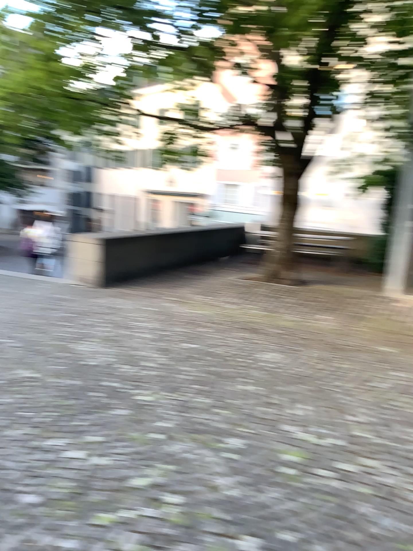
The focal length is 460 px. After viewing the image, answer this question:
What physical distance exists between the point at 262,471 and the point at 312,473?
24cm

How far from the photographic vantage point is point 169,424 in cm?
277

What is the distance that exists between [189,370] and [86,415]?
110 cm

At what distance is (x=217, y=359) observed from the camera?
160 inches

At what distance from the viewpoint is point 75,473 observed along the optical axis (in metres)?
2.21

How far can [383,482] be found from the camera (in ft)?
7.17

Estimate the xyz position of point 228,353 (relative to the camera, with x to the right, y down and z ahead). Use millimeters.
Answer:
(209, 780, 4258)

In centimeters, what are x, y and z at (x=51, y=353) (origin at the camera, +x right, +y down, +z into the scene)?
(-140, 76, 415)

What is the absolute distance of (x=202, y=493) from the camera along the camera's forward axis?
207cm

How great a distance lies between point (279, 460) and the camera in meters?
2.36

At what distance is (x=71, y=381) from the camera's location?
3465mm

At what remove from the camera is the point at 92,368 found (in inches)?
149

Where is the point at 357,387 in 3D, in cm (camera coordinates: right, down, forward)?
(114, 89, 344)

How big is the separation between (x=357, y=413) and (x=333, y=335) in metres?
2.01

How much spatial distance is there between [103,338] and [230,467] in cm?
270

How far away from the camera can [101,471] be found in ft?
7.31

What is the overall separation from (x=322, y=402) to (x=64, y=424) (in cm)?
170
